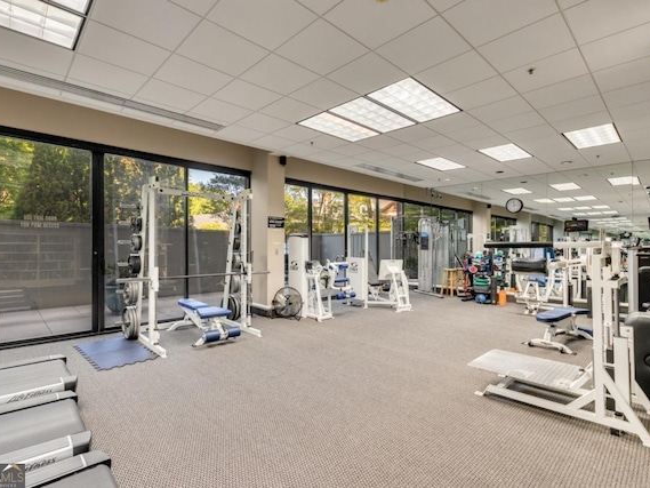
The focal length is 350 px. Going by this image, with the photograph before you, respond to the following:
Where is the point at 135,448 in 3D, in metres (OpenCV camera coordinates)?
(-1.25, 1.34, 2.25)

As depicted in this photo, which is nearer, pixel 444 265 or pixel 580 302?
pixel 580 302

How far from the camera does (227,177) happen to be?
21.6ft

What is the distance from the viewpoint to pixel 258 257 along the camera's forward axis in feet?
21.5

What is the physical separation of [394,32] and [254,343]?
12.7ft

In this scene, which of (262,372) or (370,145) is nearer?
(262,372)

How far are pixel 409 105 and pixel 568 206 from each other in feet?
31.1

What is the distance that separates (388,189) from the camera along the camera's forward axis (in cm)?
963

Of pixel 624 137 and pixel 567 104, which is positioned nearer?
pixel 567 104

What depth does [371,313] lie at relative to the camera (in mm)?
6744

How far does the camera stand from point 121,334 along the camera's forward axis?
199 inches

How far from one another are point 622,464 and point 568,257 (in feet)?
6.07

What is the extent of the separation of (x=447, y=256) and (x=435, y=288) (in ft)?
3.04

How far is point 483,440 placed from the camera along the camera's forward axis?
2.38m

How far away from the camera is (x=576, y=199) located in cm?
1015

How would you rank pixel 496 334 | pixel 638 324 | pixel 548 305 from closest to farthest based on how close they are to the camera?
pixel 638 324 < pixel 496 334 < pixel 548 305

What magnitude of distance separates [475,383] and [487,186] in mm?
7305

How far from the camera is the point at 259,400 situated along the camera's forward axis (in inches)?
116

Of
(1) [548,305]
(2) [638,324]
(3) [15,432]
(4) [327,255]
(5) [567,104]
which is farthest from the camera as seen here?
(4) [327,255]

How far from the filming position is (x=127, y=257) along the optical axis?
5.29 m

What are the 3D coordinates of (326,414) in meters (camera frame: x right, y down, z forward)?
(0.01, 1.33, 2.72)

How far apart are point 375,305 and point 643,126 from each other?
17.0ft

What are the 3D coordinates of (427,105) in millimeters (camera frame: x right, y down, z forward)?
(1250, -1686, 4263)
